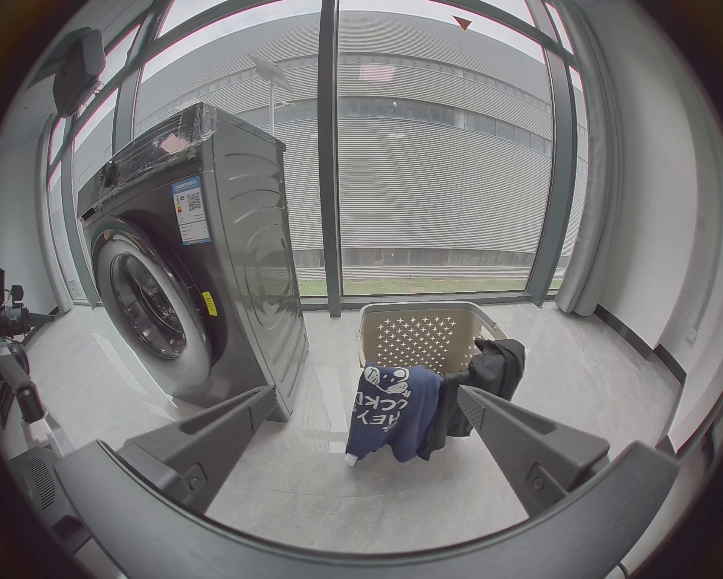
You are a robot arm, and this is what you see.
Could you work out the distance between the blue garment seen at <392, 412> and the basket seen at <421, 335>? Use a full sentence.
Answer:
The blue garment seen at <392, 412> and the basket seen at <421, 335> are 31.4cm apart.
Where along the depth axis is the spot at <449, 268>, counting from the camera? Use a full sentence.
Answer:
In this image, the depth of the spot at <449, 268> is roughly 119.6cm.
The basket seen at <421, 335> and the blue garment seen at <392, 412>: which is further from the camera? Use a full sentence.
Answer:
Out of the basket seen at <421, 335> and the blue garment seen at <392, 412>, the one further from the camera is the basket.
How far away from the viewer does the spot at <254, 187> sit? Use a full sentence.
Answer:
The camera sees the spot at <254, 187> at a depth of 38.5cm.
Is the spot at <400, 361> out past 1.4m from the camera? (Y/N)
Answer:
N.
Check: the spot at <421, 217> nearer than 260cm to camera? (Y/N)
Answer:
Y.
